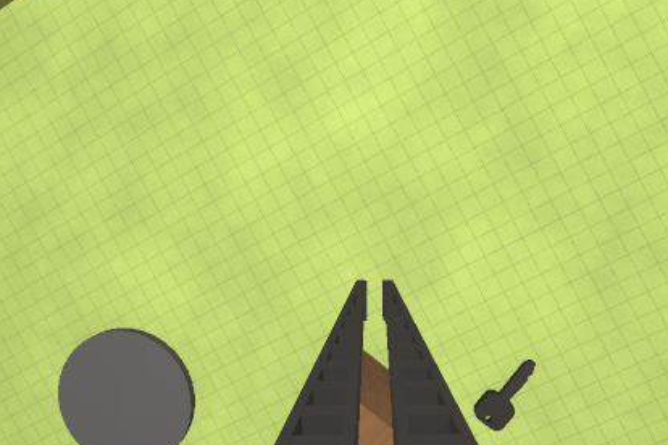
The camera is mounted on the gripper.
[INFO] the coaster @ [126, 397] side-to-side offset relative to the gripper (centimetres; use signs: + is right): -15.3
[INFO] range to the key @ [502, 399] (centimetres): 17.9
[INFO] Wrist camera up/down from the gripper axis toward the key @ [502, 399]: down
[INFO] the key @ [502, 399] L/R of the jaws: right
